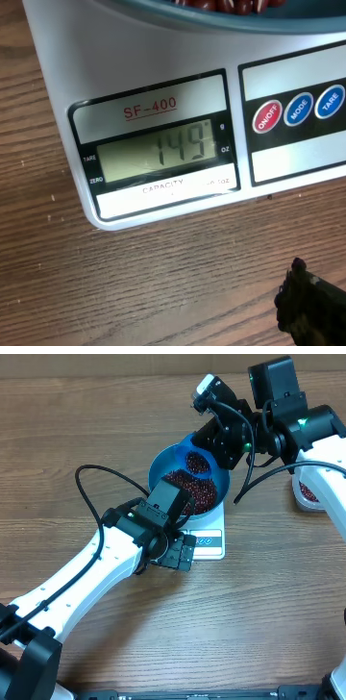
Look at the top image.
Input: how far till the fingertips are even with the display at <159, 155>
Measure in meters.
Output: Approx. 0.059 meters.
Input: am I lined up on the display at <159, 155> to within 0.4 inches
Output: Nope
